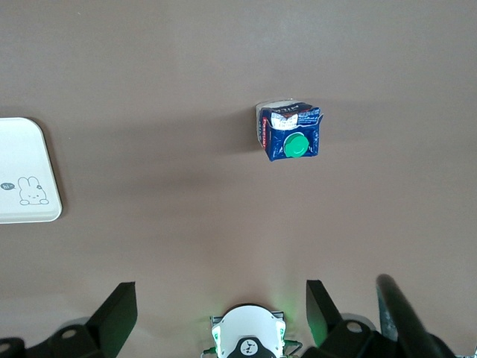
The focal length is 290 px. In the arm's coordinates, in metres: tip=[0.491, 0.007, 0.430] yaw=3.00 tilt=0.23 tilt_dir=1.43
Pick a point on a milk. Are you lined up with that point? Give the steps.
Milk: pixel (291, 133)
Going straight down, the gripper lands at: (232, 136)
Error right in the image ≈ 0.080 m
Error up in the image ≈ 0.043 m
Image right, in the arm's axes = (cos(yaw), sin(yaw)) = (cos(3.00), sin(3.00)) = (-0.990, 0.141)
Image up, in the arm's axes = (-sin(yaw), cos(yaw)) = (-0.141, -0.990)
Move = error right × image right + error up × image up = 0.080 × (-0.990, 0.141) + 0.043 × (-0.141, -0.990) = (-0.085, -0.031) m
Goal = tip + move = (0.491, 0.007) + (-0.085, -0.031) = (0.406, -0.024) m
Distance to move = √((-0.085)² + (-0.031)²) = 0.090 m
Lined up (within 0.02 m)? 0.090 ≥ 0.02, so no
